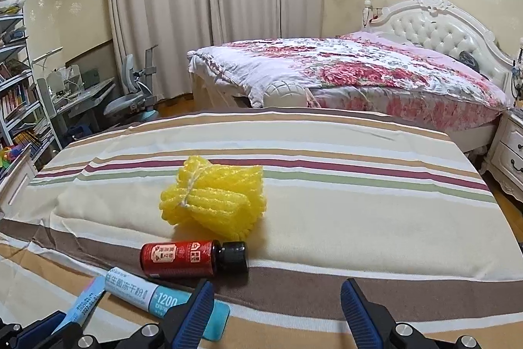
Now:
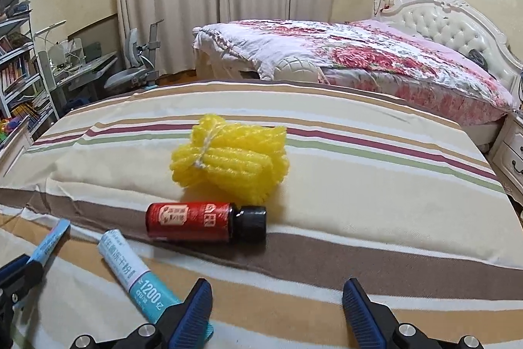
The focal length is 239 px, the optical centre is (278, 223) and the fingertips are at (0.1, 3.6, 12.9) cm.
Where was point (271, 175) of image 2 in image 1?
[249, 212]
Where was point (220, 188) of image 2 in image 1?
[204, 226]
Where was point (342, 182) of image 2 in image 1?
[322, 212]
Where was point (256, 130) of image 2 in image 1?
[234, 171]
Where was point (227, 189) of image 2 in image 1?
[210, 227]
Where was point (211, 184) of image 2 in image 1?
[196, 222]
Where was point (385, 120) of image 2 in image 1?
[369, 141]
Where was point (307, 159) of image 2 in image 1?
[290, 191]
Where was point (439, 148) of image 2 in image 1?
[424, 164]
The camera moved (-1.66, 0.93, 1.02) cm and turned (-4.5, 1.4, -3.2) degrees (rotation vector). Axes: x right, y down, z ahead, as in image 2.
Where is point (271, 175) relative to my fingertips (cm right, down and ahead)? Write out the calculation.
Same point in image 1: (249, 212)
Lens distortion: small
With the camera's turn undone = (249, 212) rotated by (4.5, -1.4, 3.2) degrees = (244, 191)
Parallax in x = 244 − 271 = -27 px
Pixels from centre = 244 − 278 = -34 px
Depth = (focal length × move right − pixels from centre × move ahead) / parallax = (239 × (-1.66) − (-34) × 1.02) / (-27) = (-396.74 − (-34.68)) / (-27) = -362.06 / (-27) = 13.4 cm
Right of the camera = (x − centre x) × depth / focal length = (271 − 278) × 13.4 / 239 = -0.4 cm
Down from the camera = (y − centre y) × depth / focal length = (175 − 223) × 13.4 / 239 = -2.7 cm
Offset = (right, down, depth) − fingertips = (-0.4, -2.7, 13.4) − (0.1, 3.6, 12.9) = (-0.5, -6.3, 0.5) cm
Between the fingers? no
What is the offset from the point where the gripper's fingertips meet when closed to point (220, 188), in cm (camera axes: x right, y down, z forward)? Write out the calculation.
Same point in image 1: (204, 226)
Lens distortion: too large to triangulate
Depth ≈ 13.8 cm
Right of the camera = (x − centre x) × depth / focal length = (220 − 278) × 13.8 / 239 = -3.3 cm
Down from the camera = (y − centre y) × depth / focal length = (188 − 223) × 13.8 / 239 = -2.0 cm
Offset = (right, down, depth) − fingertips = (-3.3, -2.0, 13.8) − (0.1, 3.6, 12.9) = (-3.4, -5.6, 0.9) cm
Between the fingers? no
